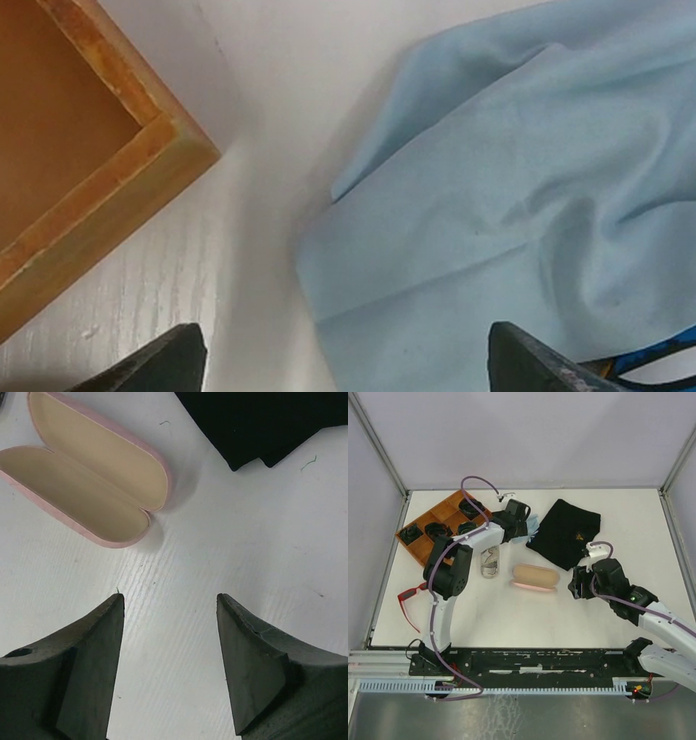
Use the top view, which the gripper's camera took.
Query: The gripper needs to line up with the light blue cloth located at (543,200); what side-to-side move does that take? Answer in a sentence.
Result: Compared with the fingertips, the light blue cloth located at (543,200) sits off to the side by 5.7 centimetres to the right.
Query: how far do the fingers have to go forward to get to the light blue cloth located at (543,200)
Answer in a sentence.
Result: Depth-wise, along the approach, the light blue cloth located at (543,200) lies in front of the fingers by 4.1 centimetres.
